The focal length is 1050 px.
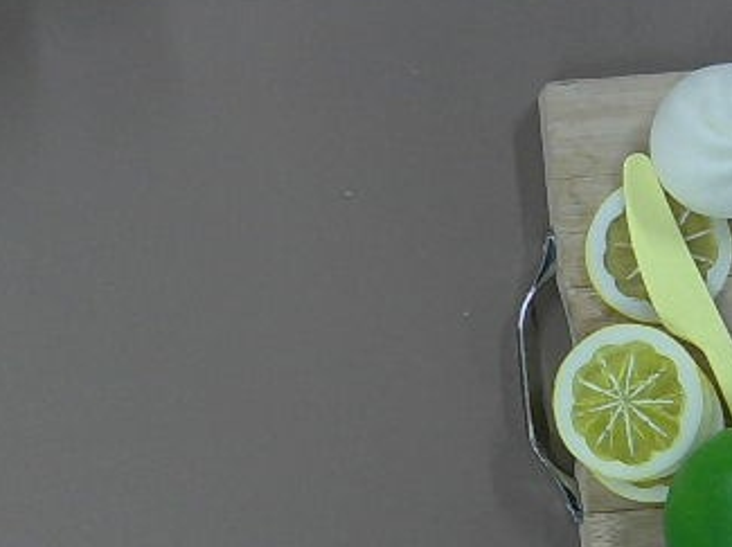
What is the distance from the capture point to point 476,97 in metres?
0.452

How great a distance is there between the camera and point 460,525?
1.420 ft

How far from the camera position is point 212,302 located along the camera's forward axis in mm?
445

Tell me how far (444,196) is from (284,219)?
0.069 metres

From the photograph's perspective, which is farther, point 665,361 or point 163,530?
point 163,530

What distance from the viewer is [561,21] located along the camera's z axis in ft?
1.492

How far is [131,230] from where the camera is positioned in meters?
0.449

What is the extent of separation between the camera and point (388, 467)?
1.430 ft

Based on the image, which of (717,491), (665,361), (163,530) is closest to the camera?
(717,491)

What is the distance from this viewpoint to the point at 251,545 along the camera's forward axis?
1.423 feet

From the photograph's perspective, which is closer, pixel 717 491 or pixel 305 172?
pixel 717 491

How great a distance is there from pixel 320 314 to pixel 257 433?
57 mm

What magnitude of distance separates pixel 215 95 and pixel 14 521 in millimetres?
198

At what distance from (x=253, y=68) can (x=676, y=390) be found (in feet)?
0.728

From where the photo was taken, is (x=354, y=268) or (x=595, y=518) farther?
(x=354, y=268)

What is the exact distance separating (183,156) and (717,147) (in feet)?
0.717

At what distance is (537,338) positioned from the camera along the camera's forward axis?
0.441m

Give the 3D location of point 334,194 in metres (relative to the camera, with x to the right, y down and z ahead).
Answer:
(-0.013, -0.034, 0.449)

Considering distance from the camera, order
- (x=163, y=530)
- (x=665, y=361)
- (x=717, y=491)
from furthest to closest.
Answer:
(x=163, y=530) → (x=665, y=361) → (x=717, y=491)

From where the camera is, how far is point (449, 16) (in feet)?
1.496

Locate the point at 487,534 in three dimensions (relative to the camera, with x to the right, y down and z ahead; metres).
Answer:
(0.051, 0.109, 0.432)

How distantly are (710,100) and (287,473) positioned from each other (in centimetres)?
22.6

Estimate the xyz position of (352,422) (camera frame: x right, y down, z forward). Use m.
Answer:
(-0.006, 0.062, 0.438)
